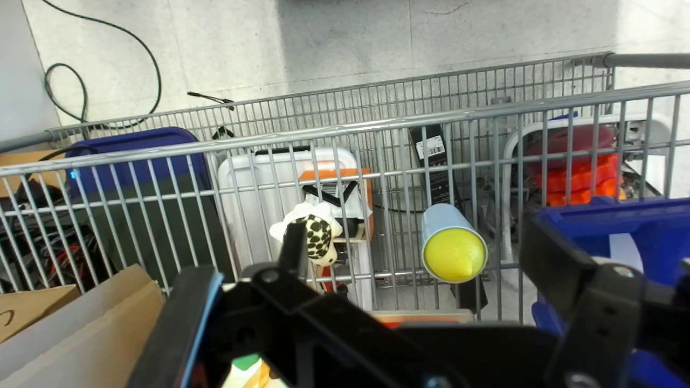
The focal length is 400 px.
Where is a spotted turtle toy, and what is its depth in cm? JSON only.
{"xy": [318, 237], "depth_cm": 34.2}
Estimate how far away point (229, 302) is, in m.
0.11
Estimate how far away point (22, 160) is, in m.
0.86
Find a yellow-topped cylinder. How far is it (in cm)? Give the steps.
Location: (456, 253)
Opposite edges: (424, 267), (471, 226)
Span in the image = √((471 - 424)² + (267 - 226)²) = 62 px
Physical span ≈ 4.7 cm
Distance from the camera = focal length · physical span / span in the image = 400 · 4.7 / 62 = 30.3 cm
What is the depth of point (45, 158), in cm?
81.6
